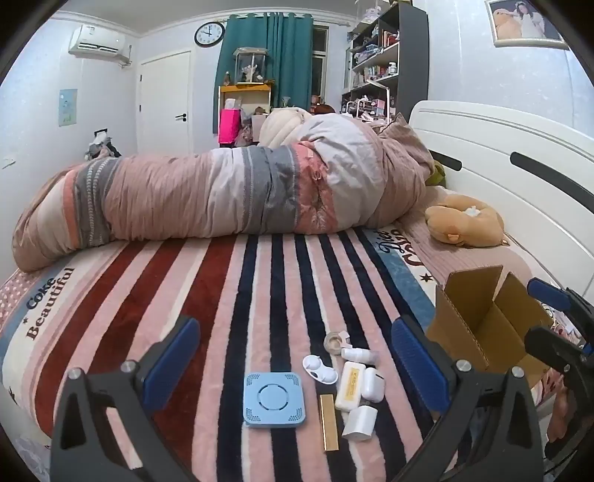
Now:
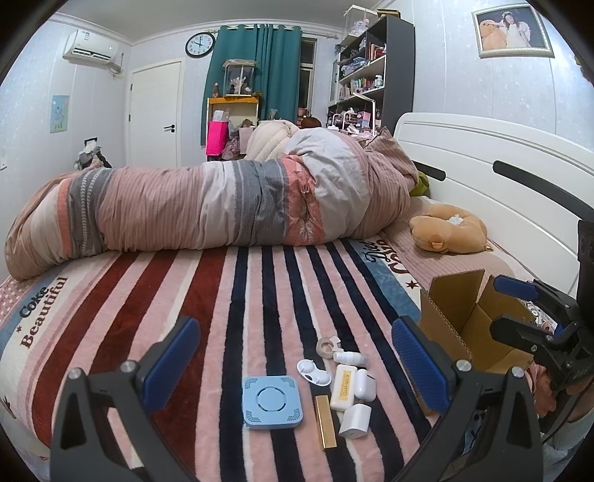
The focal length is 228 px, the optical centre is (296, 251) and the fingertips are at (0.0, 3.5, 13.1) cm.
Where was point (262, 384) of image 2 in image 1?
[265, 380]
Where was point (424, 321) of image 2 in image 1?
[438, 318]
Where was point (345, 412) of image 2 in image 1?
[350, 413]
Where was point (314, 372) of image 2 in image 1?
[320, 369]
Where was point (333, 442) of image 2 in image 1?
[335, 444]
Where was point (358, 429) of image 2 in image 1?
[362, 433]
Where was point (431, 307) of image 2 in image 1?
[446, 304]
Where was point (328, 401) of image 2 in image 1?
[333, 401]
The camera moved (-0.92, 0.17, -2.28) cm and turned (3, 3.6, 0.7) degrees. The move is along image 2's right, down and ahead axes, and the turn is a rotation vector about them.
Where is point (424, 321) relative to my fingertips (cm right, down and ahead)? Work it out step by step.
Match in image 1: (438, 318)
Lens distortion: too large to triangulate
Depth by eye ≈ 28.1 cm
Right of the camera ≈ 18.5 cm
Down from the camera ≈ 10.2 cm
From the fingertips = (right, down, depth) - fingertips = (18.5, 10.2, 28.1) - (0.0, 3.5, 13.1) = (18.5, 6.7, 15.0) cm
Between the fingers? no
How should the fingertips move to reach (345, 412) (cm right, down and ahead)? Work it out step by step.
Match in image 1: (350, 413)
Lens distortion: significant, but it mostly cancels in the depth
Corrected for the turn = (350, 413) rotated by (-3, -3.6, -0.7) degrees = (339, 429)
Shift in y = 429 - 412 = 17 px
Pixels from centre = 429 - 251 = 178 px
Depth = (focal length · move down - pixels from centre · move ahead) / shift = (228 · 0.17 - 178 · (-2.28)) / 17 = (38.76 - (-405.84)) / 17 = 444.6 / 17 = 26.2 cm
Right of the camera ≈ 7.0 cm
Down from the camera ≈ 23.3 cm
From the fingertips = (right, down, depth) - fingertips = (7.0, 23.3, 26.2) - (0.0, 3.5, 13.1) = (7.0, 19.8, 13.1) cm
Between the fingers? no
